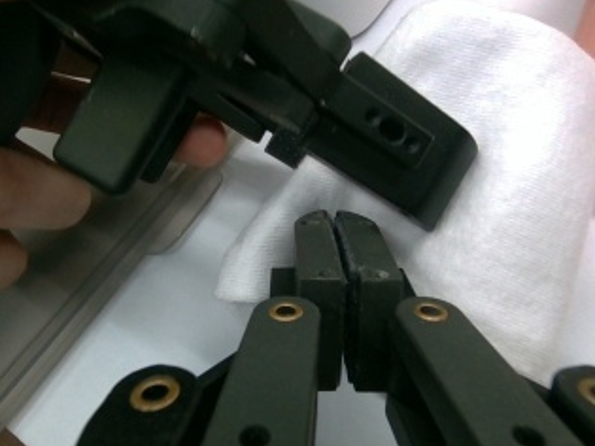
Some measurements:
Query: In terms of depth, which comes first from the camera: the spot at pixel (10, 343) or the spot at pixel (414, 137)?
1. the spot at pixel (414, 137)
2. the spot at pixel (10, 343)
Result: 1.
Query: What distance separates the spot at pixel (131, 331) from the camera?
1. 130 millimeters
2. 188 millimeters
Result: 1.
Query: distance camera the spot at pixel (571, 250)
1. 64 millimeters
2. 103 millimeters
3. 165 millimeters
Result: 2.
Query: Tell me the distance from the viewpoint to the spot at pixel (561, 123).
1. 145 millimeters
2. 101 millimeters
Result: 2.
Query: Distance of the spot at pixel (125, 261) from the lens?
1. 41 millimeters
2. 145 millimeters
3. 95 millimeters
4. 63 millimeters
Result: 2.
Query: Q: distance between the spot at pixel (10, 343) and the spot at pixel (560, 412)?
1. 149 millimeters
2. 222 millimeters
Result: 1.
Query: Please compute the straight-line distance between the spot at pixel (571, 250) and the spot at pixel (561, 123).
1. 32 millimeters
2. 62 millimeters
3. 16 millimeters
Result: 1.
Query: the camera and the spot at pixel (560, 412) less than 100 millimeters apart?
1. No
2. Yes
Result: 2.
